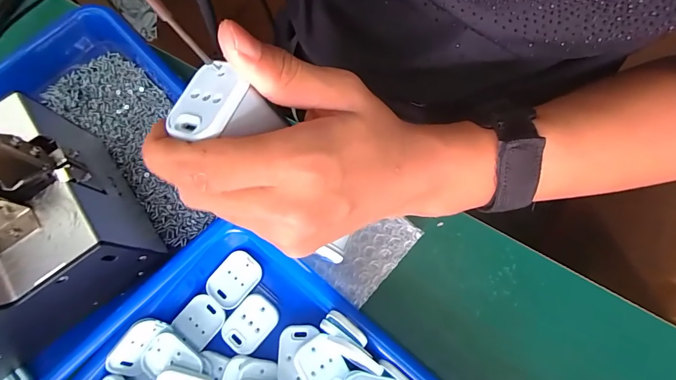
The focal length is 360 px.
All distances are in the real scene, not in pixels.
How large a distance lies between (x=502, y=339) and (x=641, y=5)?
0.686 ft

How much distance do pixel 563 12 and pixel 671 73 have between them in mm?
88

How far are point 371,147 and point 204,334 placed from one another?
18.7 centimetres

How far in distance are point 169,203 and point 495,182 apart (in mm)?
235

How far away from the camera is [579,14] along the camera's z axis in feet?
0.553

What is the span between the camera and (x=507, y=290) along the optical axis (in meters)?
0.260

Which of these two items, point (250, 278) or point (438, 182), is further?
point (250, 278)

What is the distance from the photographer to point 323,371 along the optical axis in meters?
0.237

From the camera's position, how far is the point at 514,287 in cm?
26.3

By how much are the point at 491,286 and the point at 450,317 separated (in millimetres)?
39

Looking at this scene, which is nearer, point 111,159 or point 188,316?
point 188,316

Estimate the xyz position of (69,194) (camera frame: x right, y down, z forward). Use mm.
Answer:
(-154, 3, 206)

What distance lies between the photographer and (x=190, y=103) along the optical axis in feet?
0.507

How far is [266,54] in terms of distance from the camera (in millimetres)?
147

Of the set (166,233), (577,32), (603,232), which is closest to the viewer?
(577,32)

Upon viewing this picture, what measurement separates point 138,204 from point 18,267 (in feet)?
0.302

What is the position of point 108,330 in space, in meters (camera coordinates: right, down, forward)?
(-0.151, 0.092, 0.237)

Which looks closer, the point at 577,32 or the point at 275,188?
the point at 275,188

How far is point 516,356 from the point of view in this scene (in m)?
0.251

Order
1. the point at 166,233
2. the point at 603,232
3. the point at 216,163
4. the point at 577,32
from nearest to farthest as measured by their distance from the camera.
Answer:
the point at 216,163
the point at 577,32
the point at 166,233
the point at 603,232

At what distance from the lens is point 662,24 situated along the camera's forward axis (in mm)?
149

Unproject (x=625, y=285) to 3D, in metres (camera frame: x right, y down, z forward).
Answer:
(0.245, 0.082, 0.307)

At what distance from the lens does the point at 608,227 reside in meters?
0.353
